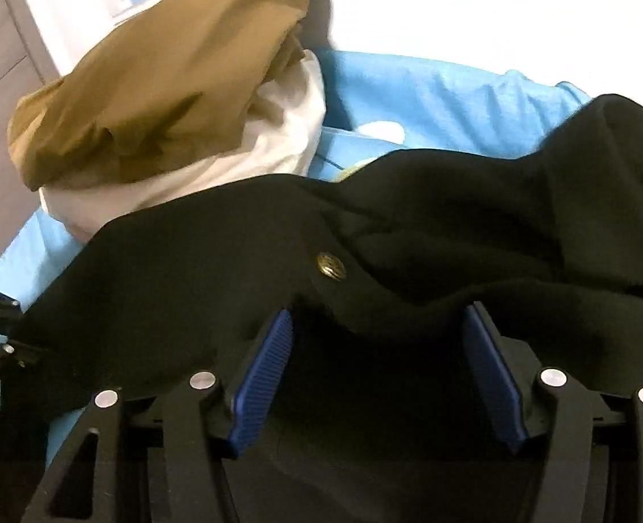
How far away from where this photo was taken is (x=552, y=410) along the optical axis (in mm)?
60

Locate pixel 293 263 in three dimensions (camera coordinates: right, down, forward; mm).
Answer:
(-11, 1, 142)

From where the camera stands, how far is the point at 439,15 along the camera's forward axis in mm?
205

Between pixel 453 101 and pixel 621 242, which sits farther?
pixel 453 101

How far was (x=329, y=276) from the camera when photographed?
0.453ft

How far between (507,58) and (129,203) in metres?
0.286

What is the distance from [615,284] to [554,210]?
5.2 cm

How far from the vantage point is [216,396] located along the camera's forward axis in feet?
0.260

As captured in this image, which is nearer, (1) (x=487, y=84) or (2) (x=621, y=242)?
(2) (x=621, y=242)

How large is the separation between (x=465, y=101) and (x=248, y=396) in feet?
0.832

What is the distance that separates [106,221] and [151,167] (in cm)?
5.8

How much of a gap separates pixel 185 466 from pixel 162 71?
0.193 metres

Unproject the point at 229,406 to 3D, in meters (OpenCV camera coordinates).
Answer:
(-0.022, 0.034, 0.076)

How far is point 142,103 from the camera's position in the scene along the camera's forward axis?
16.3 centimetres

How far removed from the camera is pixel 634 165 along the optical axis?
0.422 ft

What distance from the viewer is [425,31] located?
0.224 meters

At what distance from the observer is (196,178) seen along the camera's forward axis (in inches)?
8.05

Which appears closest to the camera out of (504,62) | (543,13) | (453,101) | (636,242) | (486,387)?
(486,387)

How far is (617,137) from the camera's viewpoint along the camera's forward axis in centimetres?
13.5

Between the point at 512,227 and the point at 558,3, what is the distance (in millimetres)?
157

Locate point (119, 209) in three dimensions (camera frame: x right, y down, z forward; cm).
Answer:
(-13.9, -3.1, 21.0)

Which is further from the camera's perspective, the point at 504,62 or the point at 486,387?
the point at 504,62

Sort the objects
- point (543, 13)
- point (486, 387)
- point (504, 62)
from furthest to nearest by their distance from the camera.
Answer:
point (504, 62), point (543, 13), point (486, 387)
